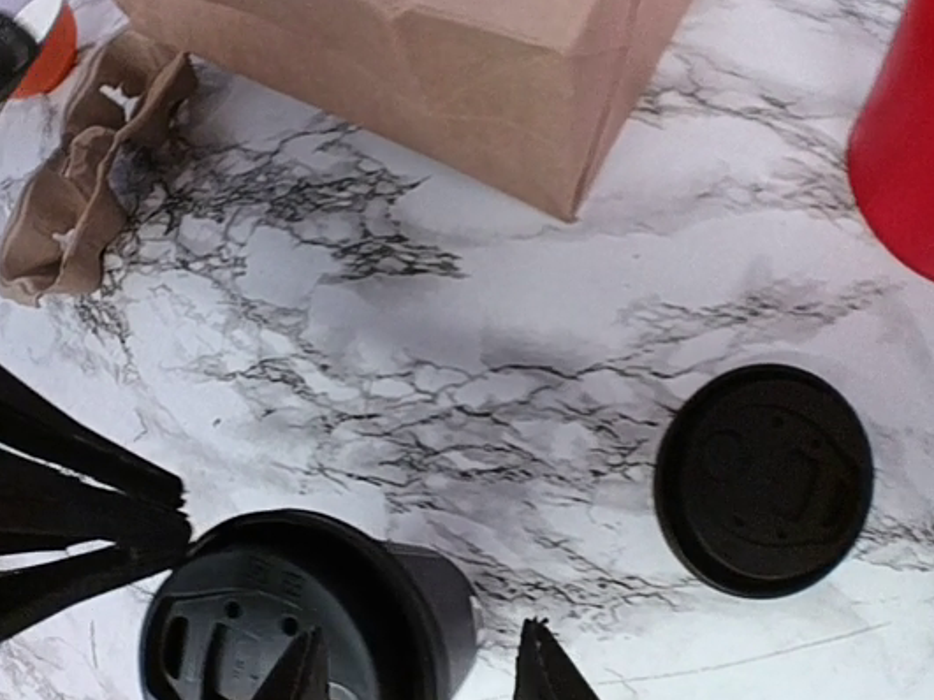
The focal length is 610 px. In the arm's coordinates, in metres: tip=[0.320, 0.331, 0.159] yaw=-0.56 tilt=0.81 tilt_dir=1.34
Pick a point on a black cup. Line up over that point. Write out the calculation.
Black cup: pixel (271, 576)
Going straight down, the gripper lands at: (540, 582)
Offset right in the picture ≈ -0.046 m
Offset up in the picture ≈ 0.011 m
Picture right, in the arm's axes = (cos(yaw), sin(yaw)) = (cos(-0.56), sin(-0.56)) = (0.847, -0.531)
Picture up, in the arm's axes = (-sin(yaw), cos(yaw)) = (0.531, 0.847)
Move = offset right × picture right + offset up × picture up = -0.046 × (0.847, -0.531) + 0.011 × (0.531, 0.847) = (-0.033, 0.034) m
Target = tip + move = (0.320, 0.331) + (-0.033, 0.034) = (0.287, 0.365) m
Distance to move = √((-0.033)² + 0.034²) = 0.047 m
Lined up to begin with (within 0.02 m)? 0.047 ≥ 0.02, so no
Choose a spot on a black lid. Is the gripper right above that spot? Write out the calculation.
Black lid: pixel (764, 465)
Going straight down, the gripper lands at: (540, 582)
Offset right in the picture ≈ 0.088 m
Offset up in the picture ≈ 0.037 m
Picture right, in the arm's axes = (cos(yaw), sin(yaw)) = (cos(-0.56), sin(-0.56)) = (0.847, -0.531)
Picture up, in the arm's axes = (-sin(yaw), cos(yaw)) = (0.531, 0.847)
Move = offset right × picture right + offset up × picture up = 0.088 × (0.847, -0.531) + 0.037 × (0.531, 0.847) = (0.094, -0.015) m
Target = tip + move = (0.320, 0.331) + (0.094, -0.015) = (0.414, 0.316) m
Distance to move = √(0.094² + (-0.015)²) = 0.095 m
Lined up (within 0.02 m)? 0.095 ≥ 0.02, so no
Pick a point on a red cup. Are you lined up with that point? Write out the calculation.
Red cup: pixel (919, 152)
Going straight down, the gripper lands at: (540, 582)
Offset right in the picture ≈ 0.167 m
Offset up in the picture ≈ 0.137 m
Picture right, in the arm's axes = (cos(yaw), sin(yaw)) = (cos(-0.56), sin(-0.56)) = (0.847, -0.531)
Picture up, in the arm's axes = (-sin(yaw), cos(yaw)) = (0.531, 0.847)
Move = offset right × picture right + offset up × picture up = 0.167 × (0.847, -0.531) + 0.137 × (0.531, 0.847) = (0.214, 0.027) m
Target = tip + move = (0.320, 0.331) + (0.214, 0.027) = (0.534, 0.358) m
Distance to move = √(0.214² + 0.027²) = 0.216 m
Lined up (within 0.02 m)? 0.216 ≥ 0.02, so no
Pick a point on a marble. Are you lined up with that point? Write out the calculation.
Marble: pixel (333, 328)
Going straight down, the gripper lands at: (540, 582)
Offset right in the picture ≈ -0.092 m
Offset up in the picture ≈ 0.119 m
Picture right, in the arm's axes = (cos(yaw), sin(yaw)) = (cos(-0.56), sin(-0.56)) = (0.847, -0.531)
Picture up, in the arm's axes = (-sin(yaw), cos(yaw)) = (0.531, 0.847)
Move = offset right × picture right + offset up × picture up = -0.092 × (0.847, -0.531) + 0.119 × (0.531, 0.847) = (-0.015, 0.150) m
Target = tip + move = (0.320, 0.331) + (-0.015, 0.150) = (0.305, 0.481) m
Distance to move = √((-0.015)² + 0.150²) = 0.151 m
Lined up (within 0.02 m)? 0.151 ≥ 0.02, so no
